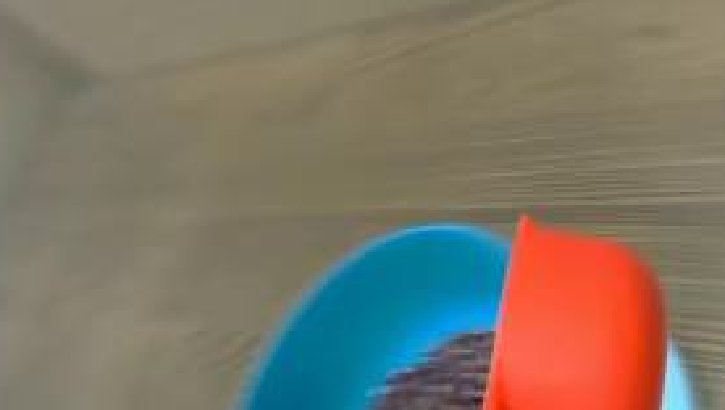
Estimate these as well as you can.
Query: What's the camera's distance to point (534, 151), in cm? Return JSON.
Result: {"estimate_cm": 48.2}
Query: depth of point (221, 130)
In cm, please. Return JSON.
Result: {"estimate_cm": 75.7}
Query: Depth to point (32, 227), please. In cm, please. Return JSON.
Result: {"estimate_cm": 93.1}
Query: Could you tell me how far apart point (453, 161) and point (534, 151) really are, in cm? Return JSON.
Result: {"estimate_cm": 6.1}
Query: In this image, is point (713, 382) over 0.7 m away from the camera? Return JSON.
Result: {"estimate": false}
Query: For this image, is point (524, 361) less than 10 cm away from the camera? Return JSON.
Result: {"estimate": false}
